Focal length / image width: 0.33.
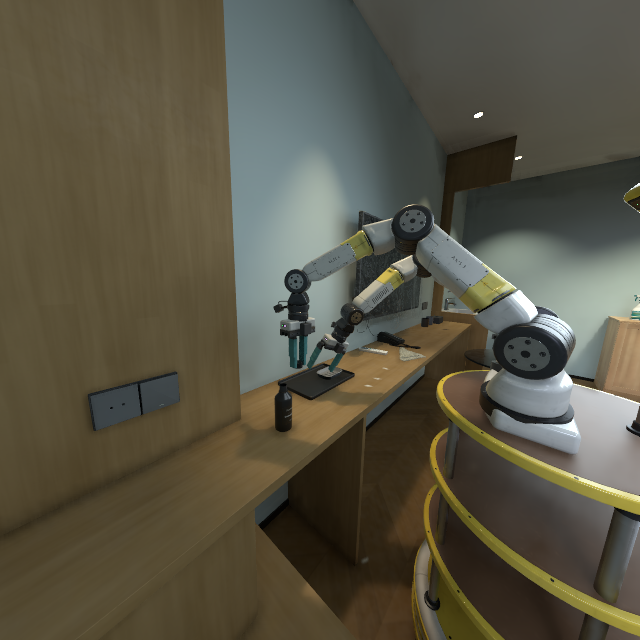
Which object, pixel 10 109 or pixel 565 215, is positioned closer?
pixel 10 109

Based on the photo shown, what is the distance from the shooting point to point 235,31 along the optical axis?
0.780 meters

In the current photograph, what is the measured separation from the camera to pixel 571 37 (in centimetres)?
133.5

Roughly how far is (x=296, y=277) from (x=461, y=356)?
273.6cm

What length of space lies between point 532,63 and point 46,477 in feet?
9.535

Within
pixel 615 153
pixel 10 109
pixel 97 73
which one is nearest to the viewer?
pixel 10 109

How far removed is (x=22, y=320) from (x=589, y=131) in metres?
3.876

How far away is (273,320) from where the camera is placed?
1.058 metres

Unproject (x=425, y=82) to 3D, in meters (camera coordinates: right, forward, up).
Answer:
(0.743, 1.659, 1.672)

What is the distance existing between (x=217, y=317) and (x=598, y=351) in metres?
4.394

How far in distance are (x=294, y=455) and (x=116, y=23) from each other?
40.50 inches

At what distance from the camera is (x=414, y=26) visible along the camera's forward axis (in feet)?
4.243

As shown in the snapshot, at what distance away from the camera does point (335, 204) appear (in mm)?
1279

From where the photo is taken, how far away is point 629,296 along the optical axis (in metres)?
2.722

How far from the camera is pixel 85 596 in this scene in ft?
1.173

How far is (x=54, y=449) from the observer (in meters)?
0.475

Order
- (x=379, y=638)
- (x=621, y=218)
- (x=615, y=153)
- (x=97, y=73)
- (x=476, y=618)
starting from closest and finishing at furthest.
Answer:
1. (x=97, y=73)
2. (x=476, y=618)
3. (x=379, y=638)
4. (x=615, y=153)
5. (x=621, y=218)

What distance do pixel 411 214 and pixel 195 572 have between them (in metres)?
0.921

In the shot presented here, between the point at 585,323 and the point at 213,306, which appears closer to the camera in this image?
the point at 213,306

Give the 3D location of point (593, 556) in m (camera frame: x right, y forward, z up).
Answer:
(0.569, 0.490, -0.492)

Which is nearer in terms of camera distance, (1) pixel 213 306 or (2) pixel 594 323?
(1) pixel 213 306

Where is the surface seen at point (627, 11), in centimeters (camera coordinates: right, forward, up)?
(156.8, 120.2, 157.3)

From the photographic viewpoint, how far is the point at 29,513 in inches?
18.13
